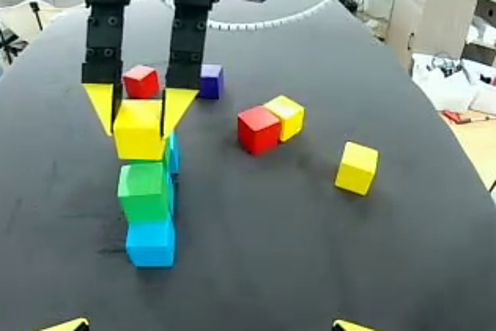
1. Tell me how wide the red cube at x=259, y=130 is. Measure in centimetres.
About 3.9 cm.
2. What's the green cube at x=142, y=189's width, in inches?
1.3 in
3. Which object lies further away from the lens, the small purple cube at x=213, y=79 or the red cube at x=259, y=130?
The small purple cube is further away.
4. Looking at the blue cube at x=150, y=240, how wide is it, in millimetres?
About 34 mm across.
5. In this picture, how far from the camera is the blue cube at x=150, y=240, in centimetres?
Around 22.9 cm.
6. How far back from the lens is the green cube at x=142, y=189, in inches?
Approximately 8.6 in.
